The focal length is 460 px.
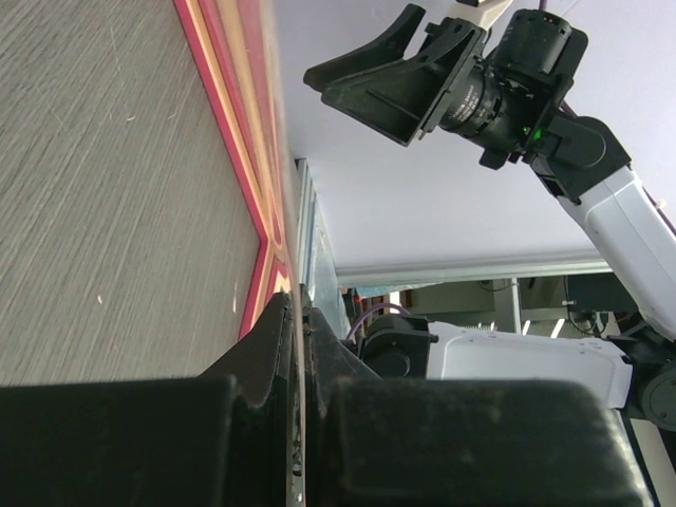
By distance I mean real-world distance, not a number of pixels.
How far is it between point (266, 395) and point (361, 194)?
691 mm

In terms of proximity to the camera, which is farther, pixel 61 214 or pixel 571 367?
pixel 571 367

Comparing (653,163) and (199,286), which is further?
(653,163)

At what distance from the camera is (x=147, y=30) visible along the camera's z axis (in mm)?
250

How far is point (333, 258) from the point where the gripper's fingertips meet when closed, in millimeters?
701

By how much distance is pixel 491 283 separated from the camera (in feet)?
3.65

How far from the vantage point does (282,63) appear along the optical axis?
0.55 metres

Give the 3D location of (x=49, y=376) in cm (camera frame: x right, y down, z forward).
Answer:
(-10.6, 4.5, 16.0)

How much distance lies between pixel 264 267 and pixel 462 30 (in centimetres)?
24.9

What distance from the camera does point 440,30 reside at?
0.38 metres

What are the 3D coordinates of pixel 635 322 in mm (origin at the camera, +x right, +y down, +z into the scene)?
(311, 73, 495)

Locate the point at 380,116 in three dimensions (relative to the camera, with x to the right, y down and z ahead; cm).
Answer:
(3.4, -11.1, 37.2)

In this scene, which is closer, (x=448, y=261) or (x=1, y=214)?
(x=1, y=214)

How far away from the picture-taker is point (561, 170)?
1.383 feet

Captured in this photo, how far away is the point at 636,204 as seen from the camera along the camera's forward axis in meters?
0.42

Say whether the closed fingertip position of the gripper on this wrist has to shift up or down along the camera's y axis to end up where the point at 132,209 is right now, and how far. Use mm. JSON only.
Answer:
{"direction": "up", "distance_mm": 41}

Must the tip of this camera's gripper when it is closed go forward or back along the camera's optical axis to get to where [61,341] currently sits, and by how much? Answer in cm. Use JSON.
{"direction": "forward", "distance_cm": 1.9}

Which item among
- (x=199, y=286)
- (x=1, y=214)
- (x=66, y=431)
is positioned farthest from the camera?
(x=199, y=286)

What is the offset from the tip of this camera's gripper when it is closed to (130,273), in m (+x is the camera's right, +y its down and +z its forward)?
(-0.090, -0.009, 0.069)

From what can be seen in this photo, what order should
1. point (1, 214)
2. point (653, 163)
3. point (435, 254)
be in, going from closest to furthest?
1. point (1, 214)
2. point (653, 163)
3. point (435, 254)

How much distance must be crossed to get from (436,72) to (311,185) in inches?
14.93

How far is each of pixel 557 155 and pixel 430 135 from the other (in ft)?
0.88

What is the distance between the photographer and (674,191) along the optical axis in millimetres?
734

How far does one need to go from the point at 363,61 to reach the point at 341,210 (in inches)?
15.17

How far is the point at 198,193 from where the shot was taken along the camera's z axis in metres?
0.30

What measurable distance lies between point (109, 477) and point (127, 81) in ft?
0.79

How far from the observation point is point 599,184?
419mm
